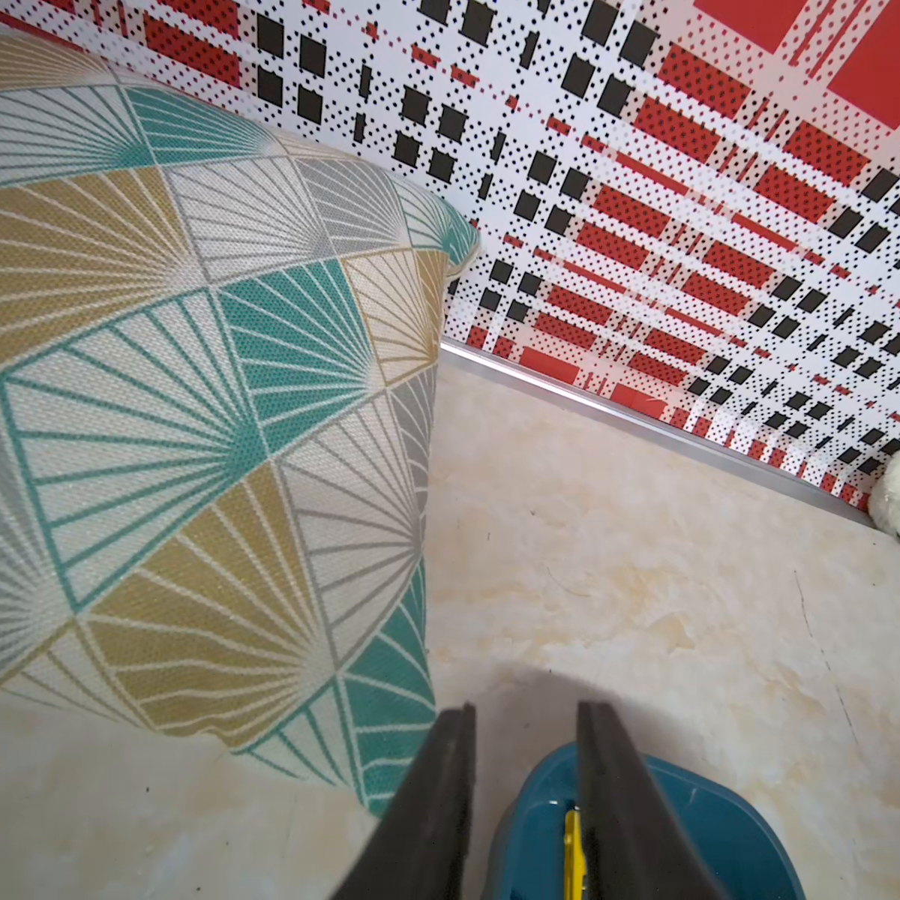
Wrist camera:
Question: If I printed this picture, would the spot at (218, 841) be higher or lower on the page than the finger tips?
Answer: Lower.

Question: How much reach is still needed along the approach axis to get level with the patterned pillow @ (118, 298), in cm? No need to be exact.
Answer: 12 centimetres.

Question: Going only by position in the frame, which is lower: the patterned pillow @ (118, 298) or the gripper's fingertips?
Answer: The gripper's fingertips.

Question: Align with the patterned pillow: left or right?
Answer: Left.

